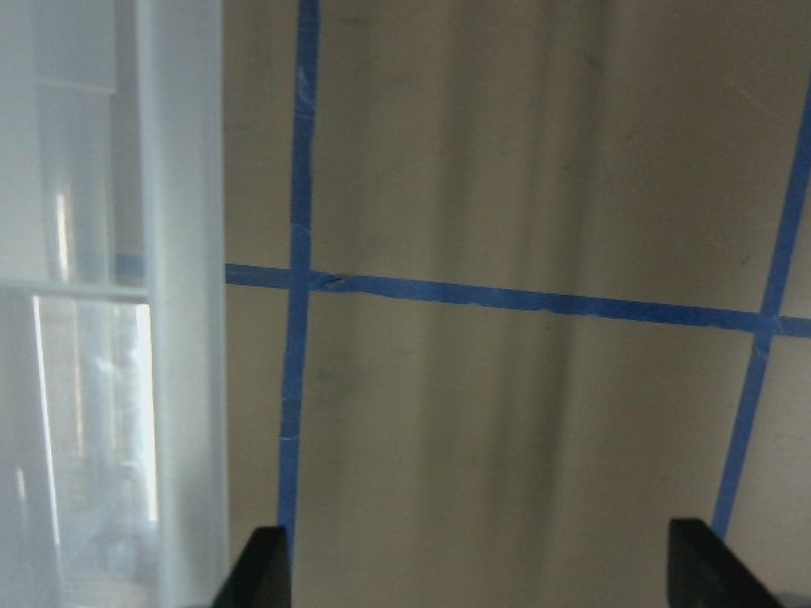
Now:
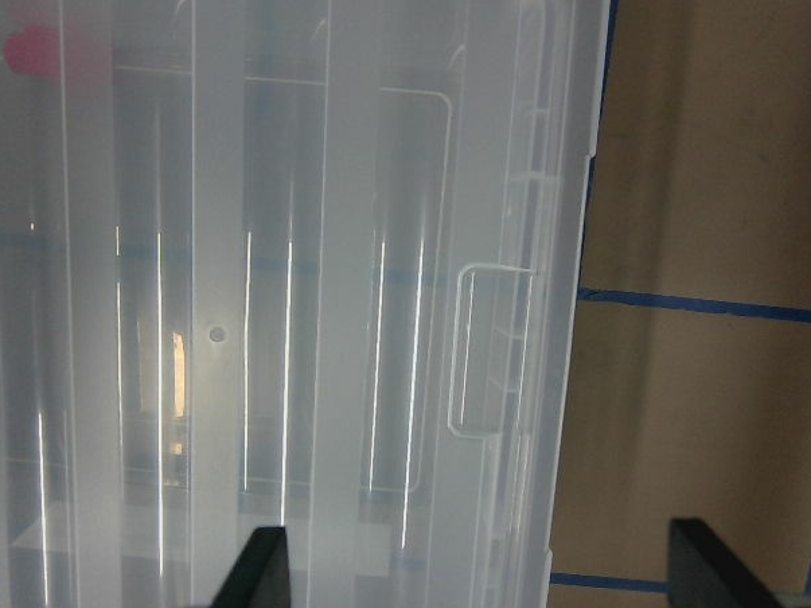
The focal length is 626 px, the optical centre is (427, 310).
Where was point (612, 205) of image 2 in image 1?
[351, 139]
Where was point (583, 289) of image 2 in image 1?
[315, 274]
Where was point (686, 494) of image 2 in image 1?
[493, 571]
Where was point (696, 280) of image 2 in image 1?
[491, 259]
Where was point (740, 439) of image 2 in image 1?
[569, 494]
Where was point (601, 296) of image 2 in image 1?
[346, 284]
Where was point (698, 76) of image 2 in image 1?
out of view
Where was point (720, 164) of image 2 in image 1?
[522, 72]
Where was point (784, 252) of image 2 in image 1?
[629, 214]
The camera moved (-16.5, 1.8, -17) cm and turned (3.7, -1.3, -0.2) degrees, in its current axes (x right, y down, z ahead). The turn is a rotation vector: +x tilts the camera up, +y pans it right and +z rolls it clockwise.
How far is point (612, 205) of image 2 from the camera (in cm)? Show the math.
Same point in image 1: (351, 139)
Lens distortion: small
Corrected for the turn = (351, 139) rotated by (-3.7, 1.3, 0.2) degrees = (367, 182)
Disparity in x = 367 − 612 = -245 px
Pixels from centre = 367 − 427 = -60 px
Depth = (focal length × move right − pixels from centre × move ahead) / disparity = (626 × (-16.5) − (-60) × (-17)) / (-245) = (-10329 − 1020) / (-245) = -11349 / (-245) = 46.3 cm
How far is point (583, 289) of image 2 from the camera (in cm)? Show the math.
Same point in image 1: (315, 274)
Lens distortion: small
Corrected for the turn = (315, 274) rotated by (-3.7, 1.3, 0.2) degrees = (330, 314)
Disparity in x = 330 − 583 = -253 px
Pixels from centre = 330 − 427 = -97 px
Depth = (focal length × move right − pixels from centre × move ahead) / disparity = (626 × (-16.5) − (-97) × (-17)) / (-253) = (-10329 − 1649) / (-253) = -11978 / (-253) = 47.3 cm
